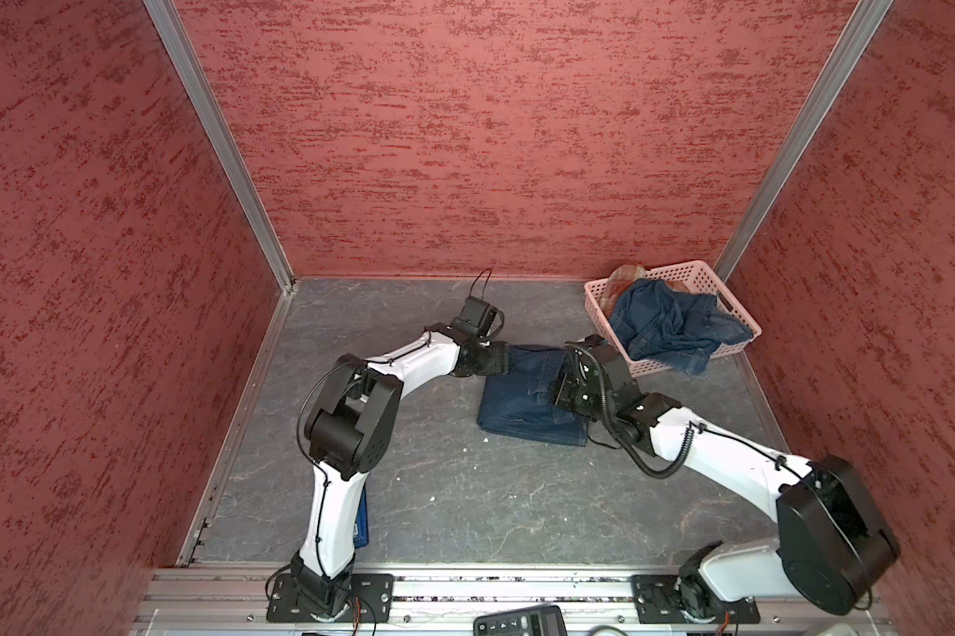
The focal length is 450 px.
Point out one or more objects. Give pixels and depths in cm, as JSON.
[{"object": "dark denim button skirt", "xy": [518, 400], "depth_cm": 90.9}, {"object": "denim skirt in basket", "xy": [654, 320], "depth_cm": 104.0}, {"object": "pink perforated plastic basket", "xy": [694, 277], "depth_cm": 121.1}, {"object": "red cloth in basket", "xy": [624, 273], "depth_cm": 111.0}]
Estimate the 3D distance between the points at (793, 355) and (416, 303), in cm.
88.8
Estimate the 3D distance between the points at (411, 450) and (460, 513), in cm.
16.2
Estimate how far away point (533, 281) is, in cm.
125.3
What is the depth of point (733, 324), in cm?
100.4
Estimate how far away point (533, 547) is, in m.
0.81
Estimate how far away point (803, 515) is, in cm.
43.2
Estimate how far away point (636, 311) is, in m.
1.05
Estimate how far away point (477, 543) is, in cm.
81.4
